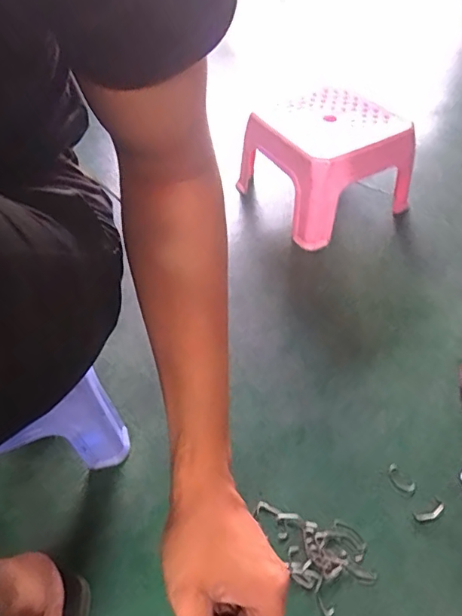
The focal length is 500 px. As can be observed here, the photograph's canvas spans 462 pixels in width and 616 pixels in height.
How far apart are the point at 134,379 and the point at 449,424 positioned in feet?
1.35

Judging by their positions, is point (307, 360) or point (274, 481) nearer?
point (274, 481)

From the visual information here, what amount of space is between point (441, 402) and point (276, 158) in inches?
17.54

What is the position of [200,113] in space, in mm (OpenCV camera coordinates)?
(-21, -135, 359)

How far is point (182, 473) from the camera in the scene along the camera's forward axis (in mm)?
346

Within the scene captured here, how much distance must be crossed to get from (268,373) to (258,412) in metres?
0.06

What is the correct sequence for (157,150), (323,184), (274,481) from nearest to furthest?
(157,150)
(274,481)
(323,184)

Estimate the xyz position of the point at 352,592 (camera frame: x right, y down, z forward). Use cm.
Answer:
(12.1, 28.4, 48.1)

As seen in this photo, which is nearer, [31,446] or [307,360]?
[31,446]

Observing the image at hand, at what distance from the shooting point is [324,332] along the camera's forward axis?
2.354 ft

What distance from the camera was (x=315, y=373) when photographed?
2.179 feet

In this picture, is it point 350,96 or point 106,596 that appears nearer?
point 106,596

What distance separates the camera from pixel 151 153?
35.5 centimetres

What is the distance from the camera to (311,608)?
47.0 cm

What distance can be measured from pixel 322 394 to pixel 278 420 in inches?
2.77

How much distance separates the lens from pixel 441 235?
2.836 feet

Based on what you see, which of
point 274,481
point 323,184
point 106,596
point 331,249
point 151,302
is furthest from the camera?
point 331,249

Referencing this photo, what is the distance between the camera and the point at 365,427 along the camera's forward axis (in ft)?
2.00

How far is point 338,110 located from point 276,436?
1.834ft

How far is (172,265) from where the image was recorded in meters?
0.38

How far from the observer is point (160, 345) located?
38.4 cm

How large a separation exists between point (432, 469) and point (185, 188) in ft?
1.42

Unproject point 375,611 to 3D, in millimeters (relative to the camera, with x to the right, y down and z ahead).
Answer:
(142, 297, 469)
